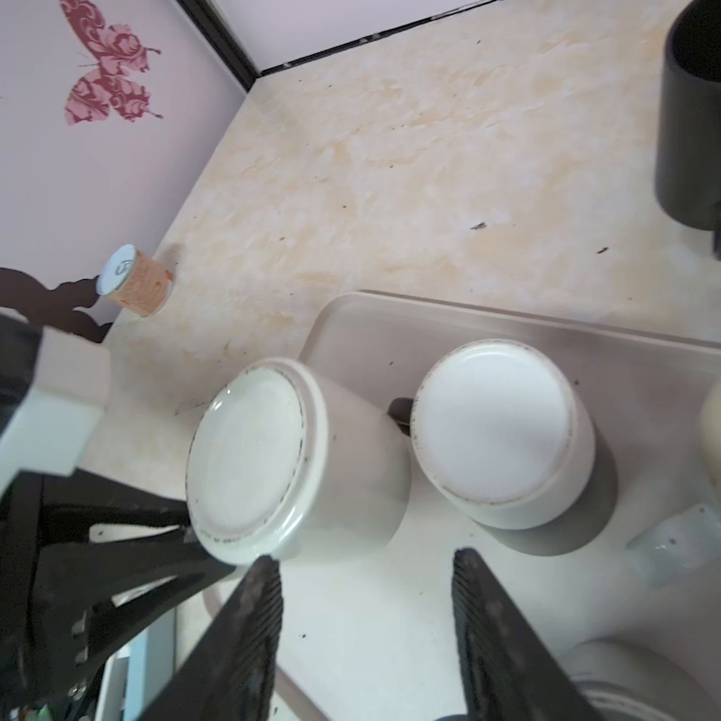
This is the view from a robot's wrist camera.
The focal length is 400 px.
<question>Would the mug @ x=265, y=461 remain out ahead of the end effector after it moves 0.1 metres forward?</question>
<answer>no</answer>
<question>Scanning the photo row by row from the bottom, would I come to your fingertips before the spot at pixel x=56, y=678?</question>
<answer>No.</answer>
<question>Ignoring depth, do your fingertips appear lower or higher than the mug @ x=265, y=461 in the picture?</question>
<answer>The fingertips are lower in the picture.</answer>
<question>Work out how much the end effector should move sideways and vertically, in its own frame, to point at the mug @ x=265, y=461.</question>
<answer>Shift 0.038 metres left and 0.028 metres down.</answer>
